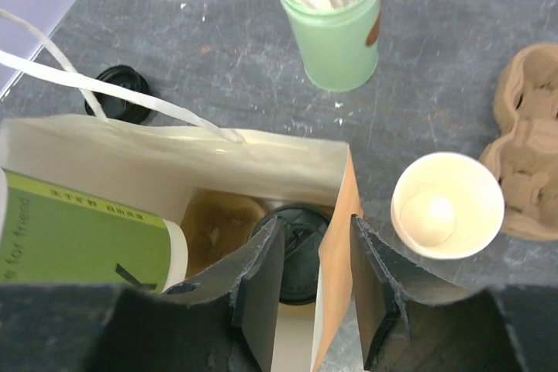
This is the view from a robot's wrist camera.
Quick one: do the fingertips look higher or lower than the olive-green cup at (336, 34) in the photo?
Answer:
lower
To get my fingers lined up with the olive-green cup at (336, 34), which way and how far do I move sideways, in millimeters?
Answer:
right 19mm
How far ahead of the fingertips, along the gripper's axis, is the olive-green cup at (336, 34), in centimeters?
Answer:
approx. 26.4cm
